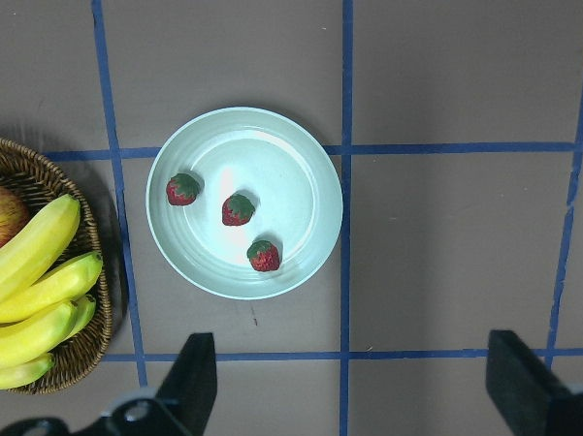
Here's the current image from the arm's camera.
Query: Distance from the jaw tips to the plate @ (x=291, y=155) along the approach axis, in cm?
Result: Around 31.1 cm.
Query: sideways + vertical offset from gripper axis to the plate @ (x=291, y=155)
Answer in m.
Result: Left by 0.045 m, up by 0.052 m.
